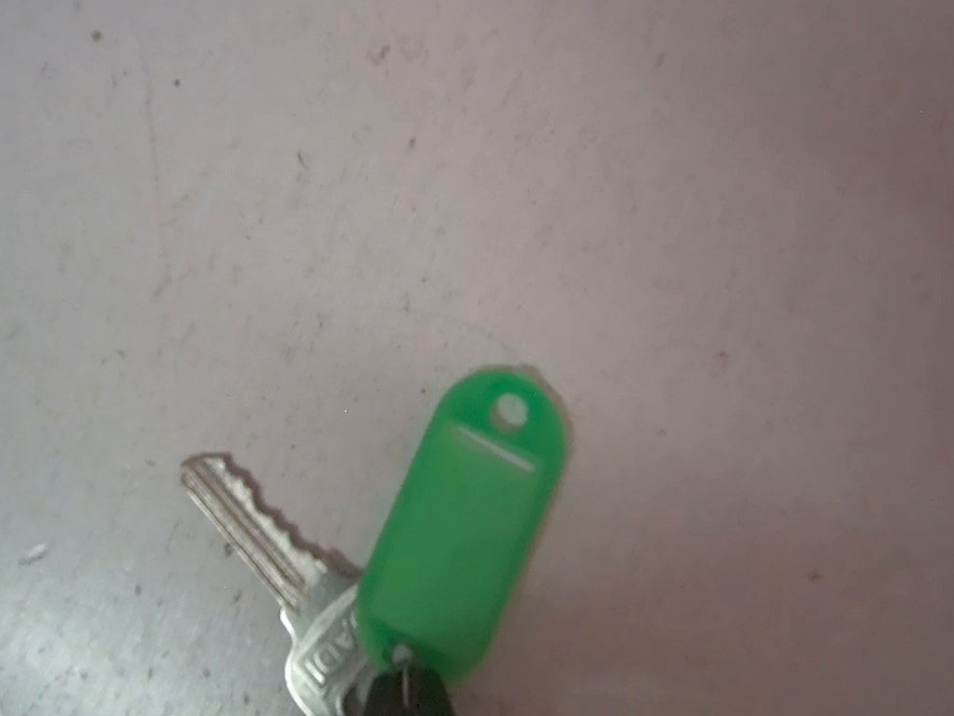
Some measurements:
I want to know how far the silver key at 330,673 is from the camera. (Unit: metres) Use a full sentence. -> Along the camera's viewing axis, the silver key at 330,673 is 0.105 m out.
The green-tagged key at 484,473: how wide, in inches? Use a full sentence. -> A gripper closing on the green-tagged key at 484,473 needs an opening of about 0.9 in.
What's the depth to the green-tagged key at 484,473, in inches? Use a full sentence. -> The distance between the lens and the green-tagged key at 484,473 is 3.9 in.
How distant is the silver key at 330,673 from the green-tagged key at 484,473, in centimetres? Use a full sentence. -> Measured in 3D, the distance from the green-tagged key at 484,473 to the silver key at 330,673 is 4.2 cm.
